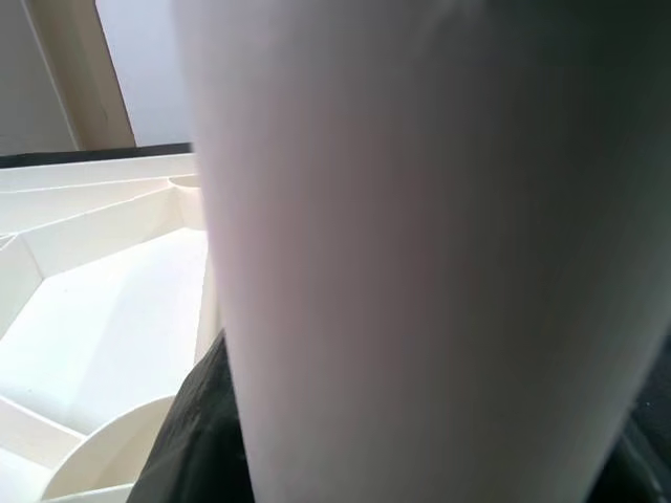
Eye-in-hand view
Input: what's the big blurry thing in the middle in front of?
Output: it's in front of a white compartmented tray and some dark material.
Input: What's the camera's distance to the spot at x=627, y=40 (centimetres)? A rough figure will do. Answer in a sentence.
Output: From the look of it, the spot at x=627, y=40 is 4 centimeters from the camera.
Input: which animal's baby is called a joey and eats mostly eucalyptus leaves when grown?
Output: the koala
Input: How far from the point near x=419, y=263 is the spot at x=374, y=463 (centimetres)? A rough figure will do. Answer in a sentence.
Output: The point near x=419, y=263 lies at a distance from the spot at x=374, y=463 of about 3 centimeters.
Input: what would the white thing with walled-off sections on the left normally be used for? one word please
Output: storage
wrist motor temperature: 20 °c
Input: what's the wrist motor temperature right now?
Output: 20 °c
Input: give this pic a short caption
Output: blurry pale object up close
